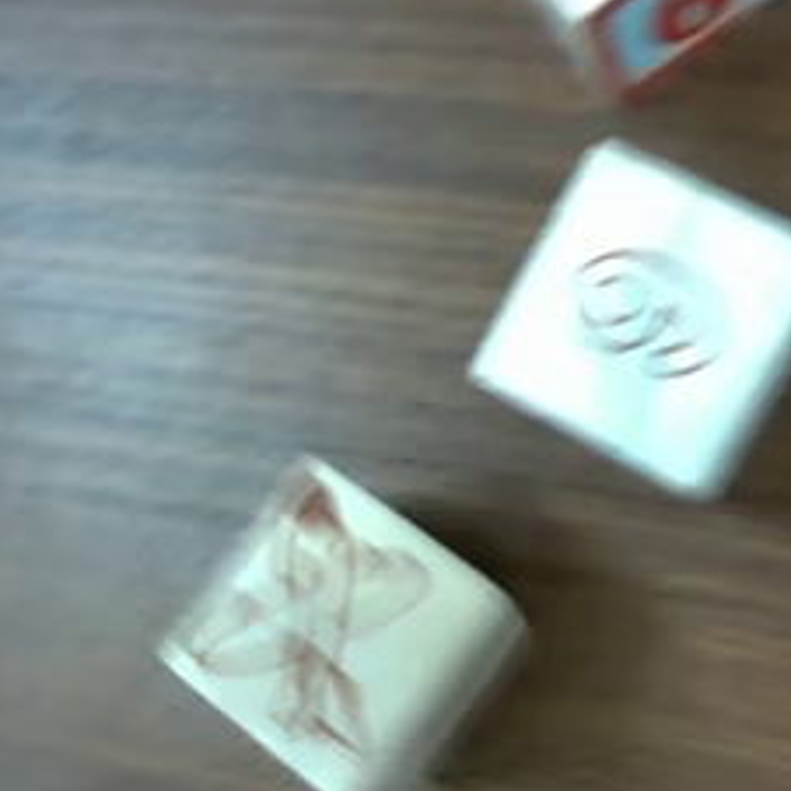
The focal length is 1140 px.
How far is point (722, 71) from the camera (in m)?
0.153
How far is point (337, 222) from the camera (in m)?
0.167
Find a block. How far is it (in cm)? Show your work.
Pixel: (656, 327)
Opposite edges: (532, 248), (782, 382)
Span in the image = √((782 - 532)² + (382 - 248)²) = 284 px
Physical span ≈ 3.1 cm
Depth = focal length · physical span / span in the image = 1140 · 3.1 / 284 = 12.4 cm
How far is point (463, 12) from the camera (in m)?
0.163
